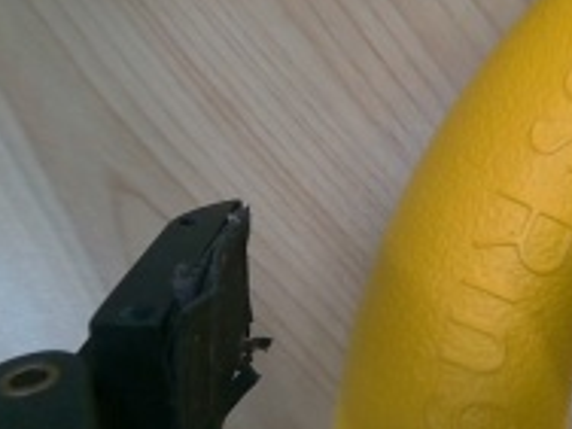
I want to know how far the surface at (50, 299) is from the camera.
15.8 centimetres

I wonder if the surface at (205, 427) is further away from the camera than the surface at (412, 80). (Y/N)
N

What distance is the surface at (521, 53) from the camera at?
11.0 centimetres

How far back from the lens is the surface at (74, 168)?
16.3 centimetres

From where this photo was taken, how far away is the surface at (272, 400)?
14.4 centimetres

